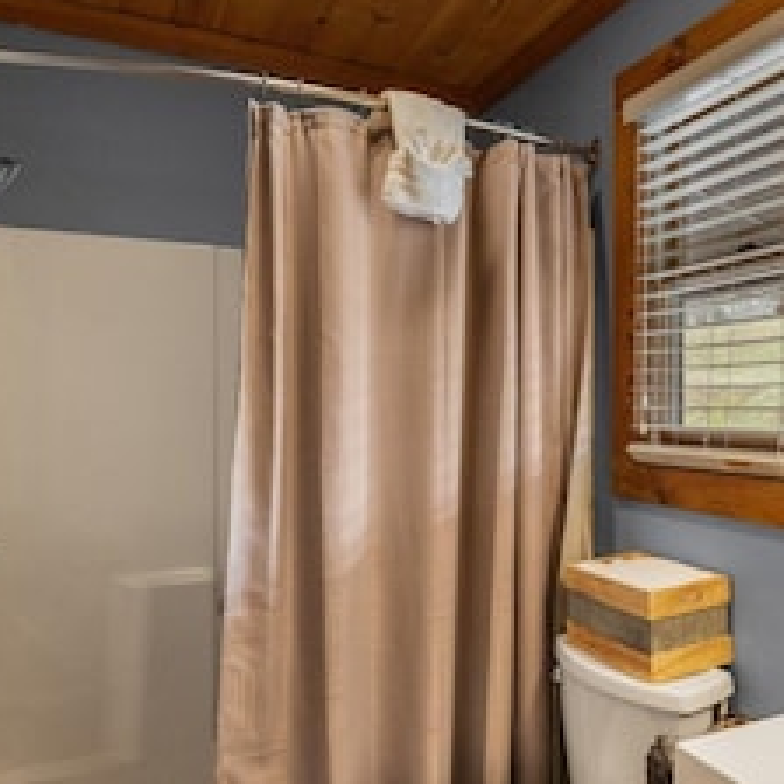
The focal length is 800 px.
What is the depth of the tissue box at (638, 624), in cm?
159.5
